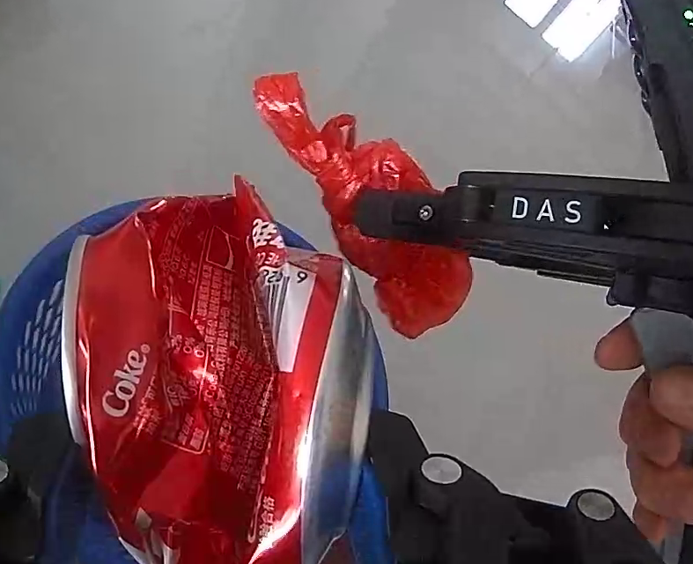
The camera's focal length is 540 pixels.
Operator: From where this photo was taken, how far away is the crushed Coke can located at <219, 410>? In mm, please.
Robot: 85 mm
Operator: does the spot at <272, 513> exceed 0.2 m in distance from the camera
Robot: No
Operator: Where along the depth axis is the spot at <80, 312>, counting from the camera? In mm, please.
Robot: 81 mm
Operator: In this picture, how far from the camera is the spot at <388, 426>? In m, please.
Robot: 0.096 m
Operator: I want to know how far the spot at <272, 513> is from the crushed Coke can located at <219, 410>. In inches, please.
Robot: 0.8 in
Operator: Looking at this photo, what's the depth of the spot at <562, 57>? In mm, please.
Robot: 1401 mm
